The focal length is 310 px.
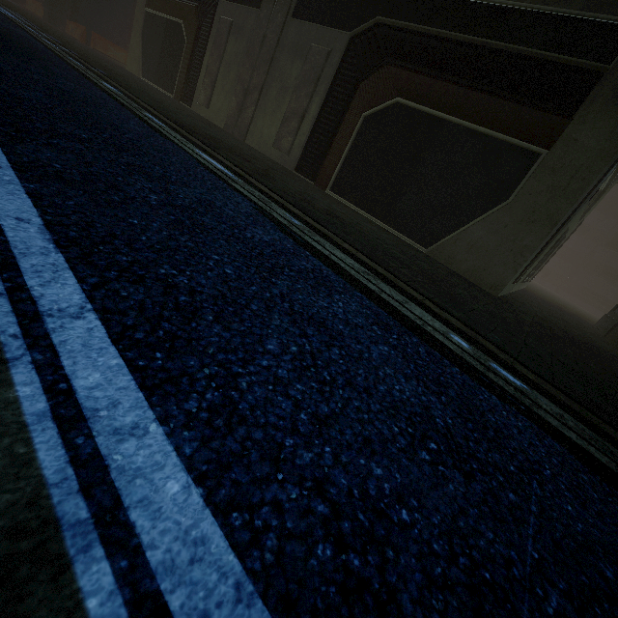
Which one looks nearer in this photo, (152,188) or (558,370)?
(152,188)

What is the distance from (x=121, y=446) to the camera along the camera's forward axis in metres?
0.94

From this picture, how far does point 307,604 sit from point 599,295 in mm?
48246

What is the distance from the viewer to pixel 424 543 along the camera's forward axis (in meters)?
1.13

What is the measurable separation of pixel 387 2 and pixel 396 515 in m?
12.7

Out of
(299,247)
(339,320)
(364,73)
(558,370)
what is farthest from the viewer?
(364,73)

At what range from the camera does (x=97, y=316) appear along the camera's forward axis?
4.36 ft

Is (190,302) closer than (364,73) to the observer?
Yes

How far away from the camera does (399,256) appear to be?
20.2 ft

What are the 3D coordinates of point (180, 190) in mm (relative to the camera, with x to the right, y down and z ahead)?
(-1408, -1292, 3375)

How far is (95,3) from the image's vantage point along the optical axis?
21.0 metres

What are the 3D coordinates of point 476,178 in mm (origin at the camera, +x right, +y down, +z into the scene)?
(4301, -3359, 7934)

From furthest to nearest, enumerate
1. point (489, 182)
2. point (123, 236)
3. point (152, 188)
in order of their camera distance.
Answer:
point (489, 182) > point (152, 188) > point (123, 236)

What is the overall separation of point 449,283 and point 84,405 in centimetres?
634

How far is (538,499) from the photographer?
166 cm

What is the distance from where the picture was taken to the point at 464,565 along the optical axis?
1.13 m

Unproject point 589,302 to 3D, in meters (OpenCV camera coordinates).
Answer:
(32.79, -0.73, 36.12)

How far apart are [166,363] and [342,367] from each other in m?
1.00

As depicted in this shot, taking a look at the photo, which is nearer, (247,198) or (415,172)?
(247,198)

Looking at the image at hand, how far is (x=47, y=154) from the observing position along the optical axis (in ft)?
8.35

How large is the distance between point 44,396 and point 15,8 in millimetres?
33177

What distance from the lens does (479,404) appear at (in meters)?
2.31

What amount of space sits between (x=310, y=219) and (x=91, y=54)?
60.9ft
